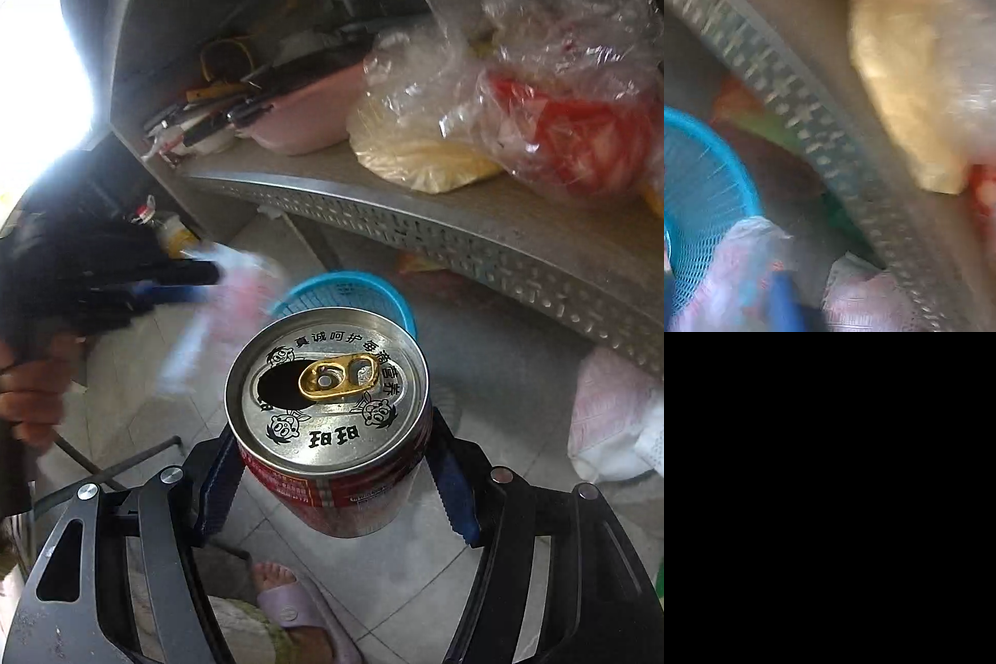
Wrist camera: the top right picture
Question: Say the depth of the spot at pixel <950, 203>.
Options: 0.295 meters | 0.979 meters | 0.656 meters | 0.440 meters
Answer: 0.295 meters

Question: Say the depth of the spot at pixel <833, 216>.
Options: 0.155 meters | 0.632 meters | 0.313 meters | 0.077 meters
Answer: 0.632 meters

Question: Say the depth of the spot at pixel <782, 211>.
Options: 0.585 meters | 0.206 meters | 0.347 meters
Answer: 0.585 meters

Question: Say the depth of the spot at pixel <941, 174>.
Options: 0.274 meters | 0.129 meters
Answer: 0.274 meters

Question: Say the depth of the spot at pixel <813, 269>.
Options: 0.598 meters | 1.159 meters
Answer: 0.598 meters

Question: Say the depth of the spot at pixel <931, 248>.
Options: 0.264 meters | 0.122 meters
Answer: 0.264 meters

Question: How far does the spot at pixel <954, 150> lie from the point of view of this shot?
Options: 0.260 meters | 0.147 meters | 0.460 meters | 0.083 meters
Answer: 0.260 meters

Question: How much distance lies between the spot at pixel <833, 216> and the spot at pixel <954, 150>, point to point?
Options: 0.398 meters | 0.196 meters | 0.280 meters
Answer: 0.398 meters

